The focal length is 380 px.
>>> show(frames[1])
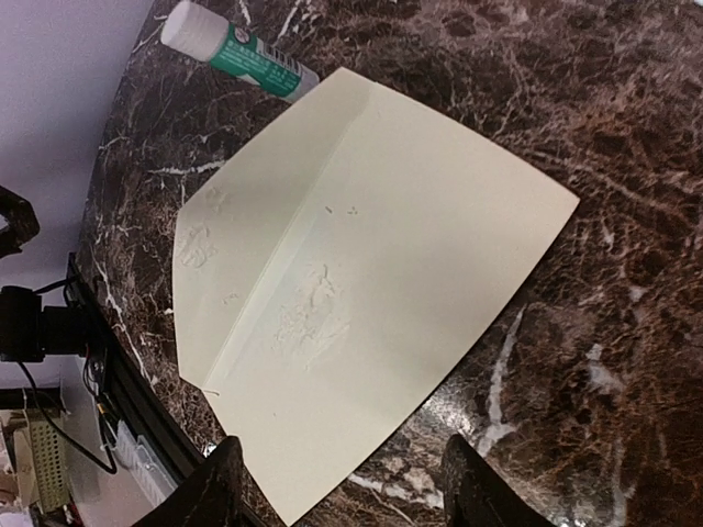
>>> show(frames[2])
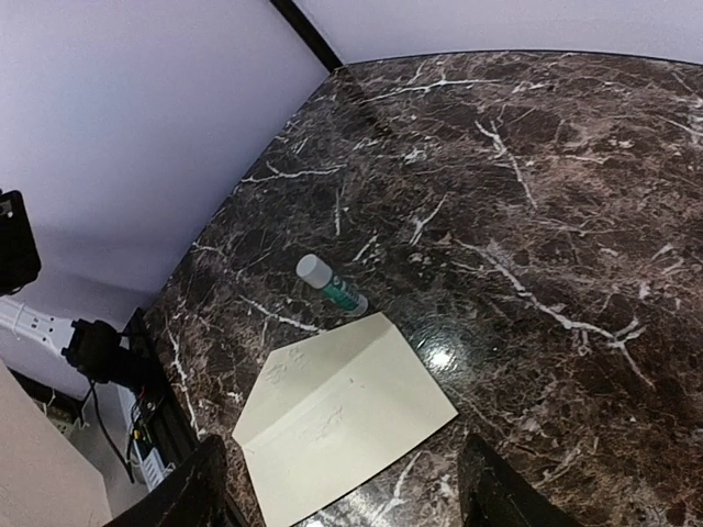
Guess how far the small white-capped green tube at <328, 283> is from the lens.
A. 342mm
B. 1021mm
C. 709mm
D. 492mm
A
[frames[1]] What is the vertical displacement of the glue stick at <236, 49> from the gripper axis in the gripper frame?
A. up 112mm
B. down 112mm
A
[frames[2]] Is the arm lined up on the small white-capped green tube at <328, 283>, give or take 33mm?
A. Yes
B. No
B
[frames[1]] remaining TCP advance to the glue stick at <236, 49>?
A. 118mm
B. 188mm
A
